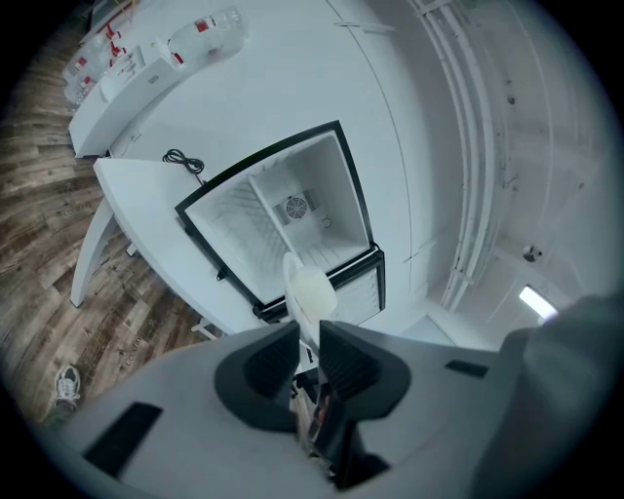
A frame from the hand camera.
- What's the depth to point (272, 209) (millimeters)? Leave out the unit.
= 545
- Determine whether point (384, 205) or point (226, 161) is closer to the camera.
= point (226, 161)
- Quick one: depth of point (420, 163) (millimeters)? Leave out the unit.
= 1071
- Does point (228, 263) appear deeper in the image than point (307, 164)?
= No.
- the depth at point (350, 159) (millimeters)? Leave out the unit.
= 344
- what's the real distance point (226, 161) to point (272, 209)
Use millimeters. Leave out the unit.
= 355
